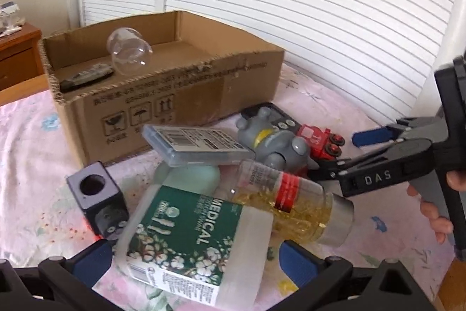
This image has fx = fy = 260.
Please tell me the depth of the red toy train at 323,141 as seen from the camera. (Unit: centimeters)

23.8 centimeters

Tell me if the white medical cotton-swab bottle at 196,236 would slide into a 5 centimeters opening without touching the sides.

No

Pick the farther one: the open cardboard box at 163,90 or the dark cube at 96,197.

The open cardboard box

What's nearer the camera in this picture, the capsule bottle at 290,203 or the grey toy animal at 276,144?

The capsule bottle

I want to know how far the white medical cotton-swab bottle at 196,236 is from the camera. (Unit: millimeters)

146 millimeters

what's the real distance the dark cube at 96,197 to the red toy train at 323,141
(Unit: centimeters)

21.1 centimeters

